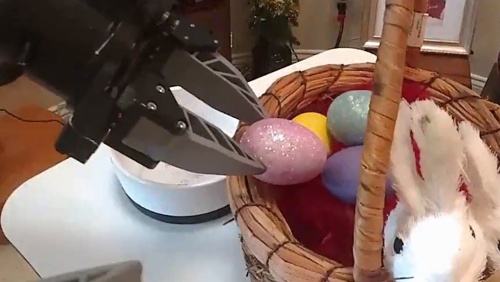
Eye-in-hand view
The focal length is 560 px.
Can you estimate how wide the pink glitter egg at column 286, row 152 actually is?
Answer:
1.6 inches.
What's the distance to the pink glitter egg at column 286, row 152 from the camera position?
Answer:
13.4 inches.
